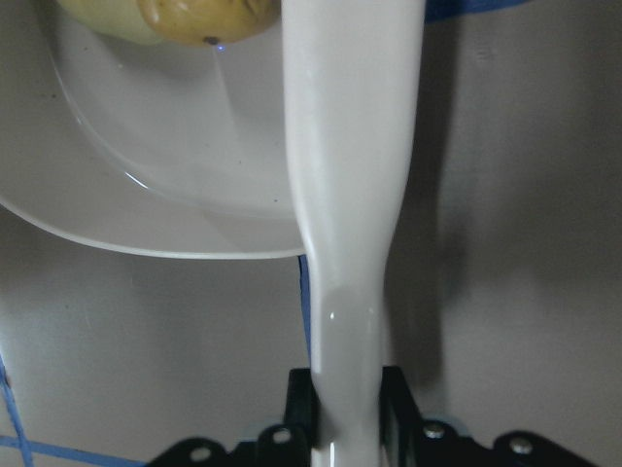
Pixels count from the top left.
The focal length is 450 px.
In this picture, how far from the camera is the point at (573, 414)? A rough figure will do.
Approximately 19 cm.
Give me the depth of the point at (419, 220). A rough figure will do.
Approximately 19 cm.
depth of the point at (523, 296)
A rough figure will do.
Approximately 18 cm.
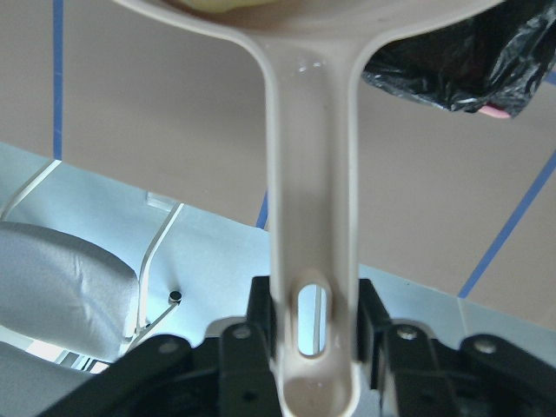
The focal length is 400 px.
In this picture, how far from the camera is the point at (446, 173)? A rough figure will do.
Approximately 37 cm.
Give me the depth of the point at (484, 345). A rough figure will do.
Approximately 10 cm.
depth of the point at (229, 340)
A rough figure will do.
Approximately 11 cm.
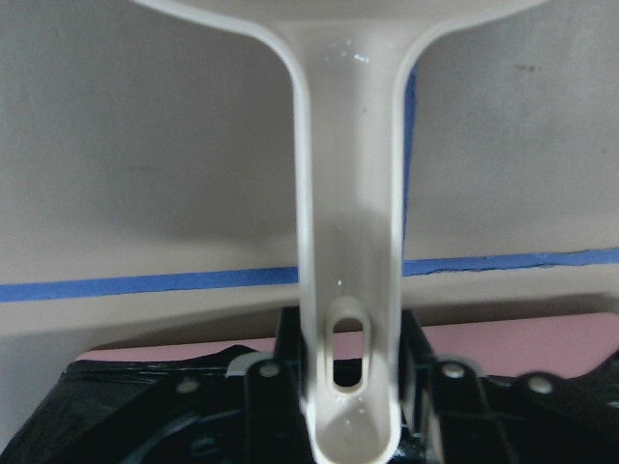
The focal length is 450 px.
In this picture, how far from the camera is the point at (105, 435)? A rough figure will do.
Approximately 9 cm.
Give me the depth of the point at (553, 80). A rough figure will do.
Approximately 19 cm.
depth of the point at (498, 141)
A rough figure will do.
Approximately 20 cm.
